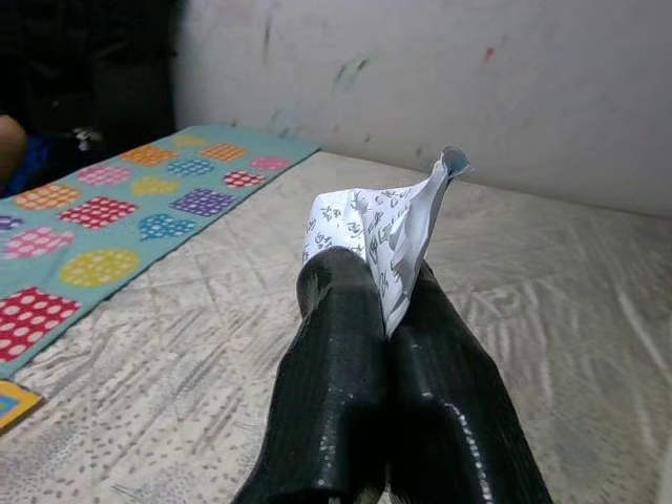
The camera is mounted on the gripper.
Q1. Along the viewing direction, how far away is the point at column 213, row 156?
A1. Roughly 1.373 m

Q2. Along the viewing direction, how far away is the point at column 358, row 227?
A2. Roughly 0.111 m

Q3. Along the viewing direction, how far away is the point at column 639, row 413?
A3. Roughly 0.642 m

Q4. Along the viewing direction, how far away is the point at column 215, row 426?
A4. Roughly 0.546 m

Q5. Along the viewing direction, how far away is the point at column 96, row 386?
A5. Roughly 0.587 m

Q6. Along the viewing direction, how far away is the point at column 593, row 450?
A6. Roughly 0.574 m

